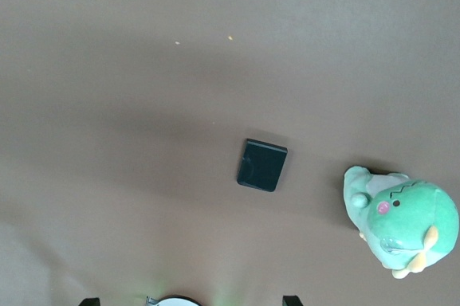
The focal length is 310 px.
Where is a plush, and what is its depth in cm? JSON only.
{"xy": [397, 221], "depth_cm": 38.2}
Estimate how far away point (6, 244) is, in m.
0.760
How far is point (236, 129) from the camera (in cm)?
53.2
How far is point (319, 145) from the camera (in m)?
0.521
